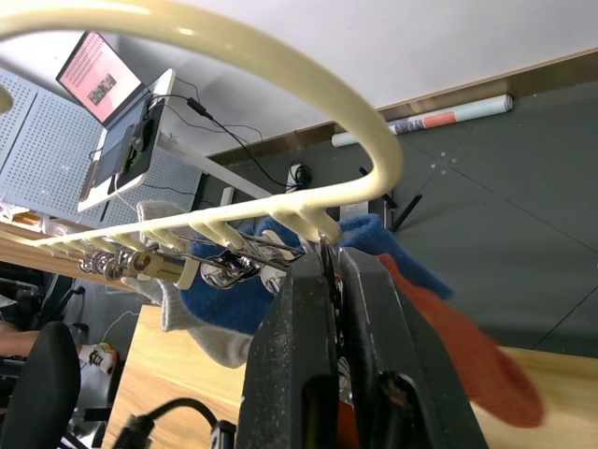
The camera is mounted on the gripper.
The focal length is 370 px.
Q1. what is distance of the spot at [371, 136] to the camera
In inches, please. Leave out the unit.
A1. 2.9

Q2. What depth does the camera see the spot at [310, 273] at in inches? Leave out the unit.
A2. 3.2

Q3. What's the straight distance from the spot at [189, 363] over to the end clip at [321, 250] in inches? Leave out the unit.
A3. 21.4

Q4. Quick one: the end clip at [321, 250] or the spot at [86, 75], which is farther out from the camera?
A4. spot at [86, 75]

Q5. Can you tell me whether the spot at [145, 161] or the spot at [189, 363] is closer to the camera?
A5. spot at [189, 363]

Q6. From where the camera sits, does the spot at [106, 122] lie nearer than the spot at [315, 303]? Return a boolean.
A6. false

